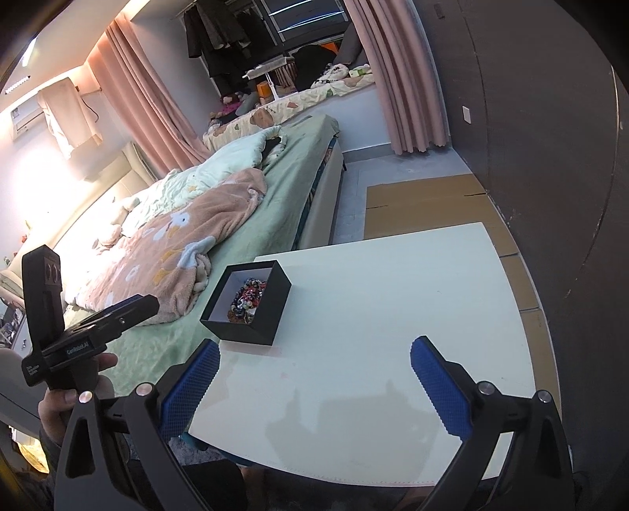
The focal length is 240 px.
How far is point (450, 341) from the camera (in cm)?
24.4
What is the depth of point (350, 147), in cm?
167.6
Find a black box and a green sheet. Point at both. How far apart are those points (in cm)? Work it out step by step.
Black box: pixel (260, 332), depth ≈ 31.8 cm
Green sheet: pixel (145, 350), depth ≈ 44.6 cm
Difference in the image plane ≈ 34.4 cm
Depth difference = 44.6 − 31.8 = 12.8 cm
Distance = √(difference in the image plane² + depth difference²) = √(34.4² + 12.8²) = 36.7 cm
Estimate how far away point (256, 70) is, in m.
1.360
